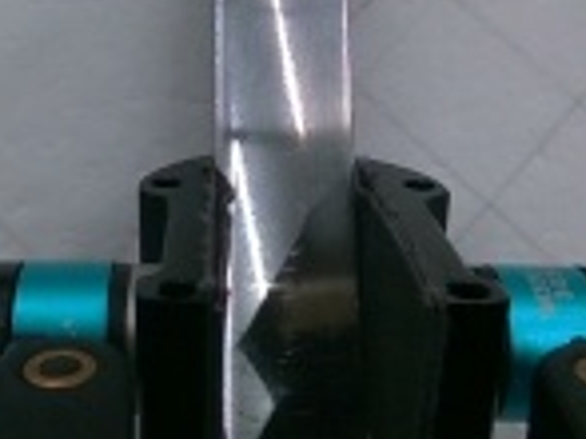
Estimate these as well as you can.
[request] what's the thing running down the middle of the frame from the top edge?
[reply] It's a flat, shiny strip that looks like metal, possibly the handle of some tool.
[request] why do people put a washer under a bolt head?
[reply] It spreads the clamping load over a larger area and protects the surface underneath.
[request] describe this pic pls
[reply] A gripper with black fingers and teal parts on either side has a shiny flat metallic strip between its fingers, over a grey surface with faint lines.
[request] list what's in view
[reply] shiny metal-looking strip, black gripper fingers, teal cylindrical parts, grey surface with faint lines
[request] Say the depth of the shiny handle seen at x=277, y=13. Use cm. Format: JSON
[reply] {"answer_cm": 10.5}
